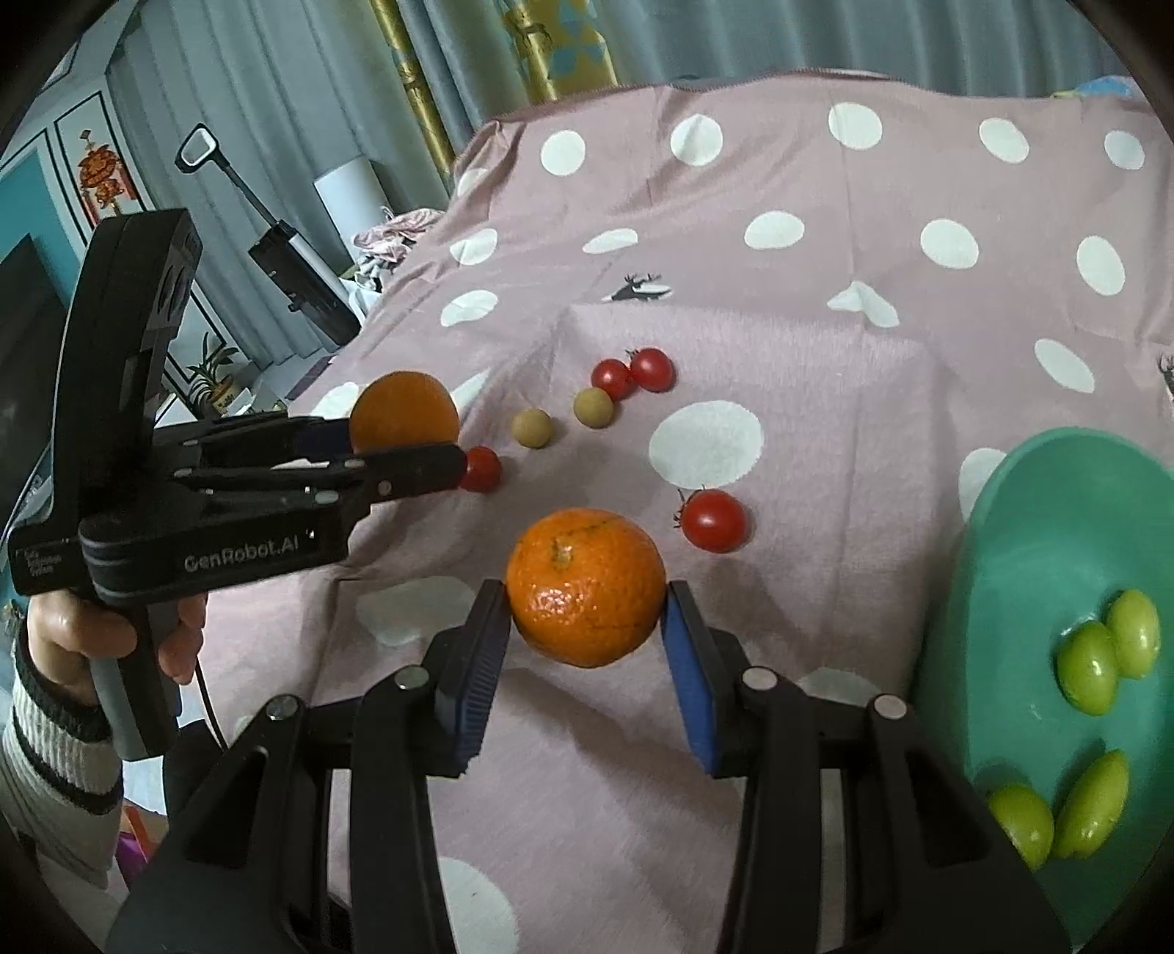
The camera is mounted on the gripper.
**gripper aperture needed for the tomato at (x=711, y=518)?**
3.4 cm

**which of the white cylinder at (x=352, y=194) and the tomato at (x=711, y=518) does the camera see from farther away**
the white cylinder

